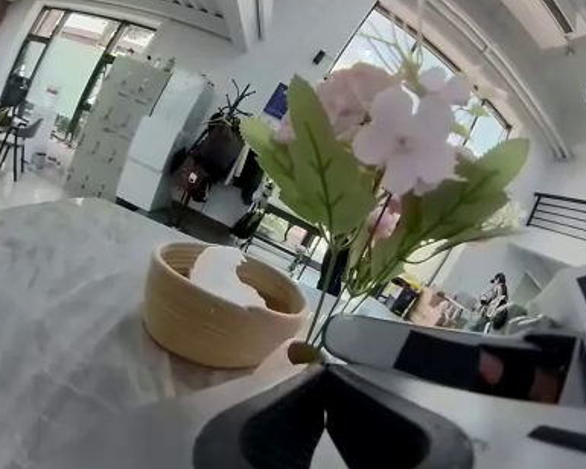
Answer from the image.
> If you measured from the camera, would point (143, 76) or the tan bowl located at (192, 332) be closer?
tan bowl located at (192, 332)
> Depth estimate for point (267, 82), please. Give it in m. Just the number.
2.807
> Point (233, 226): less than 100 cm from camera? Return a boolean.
False
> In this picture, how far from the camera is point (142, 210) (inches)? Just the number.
100.9
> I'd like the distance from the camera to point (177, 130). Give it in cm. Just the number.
241.1
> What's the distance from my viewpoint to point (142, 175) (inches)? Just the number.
97.9
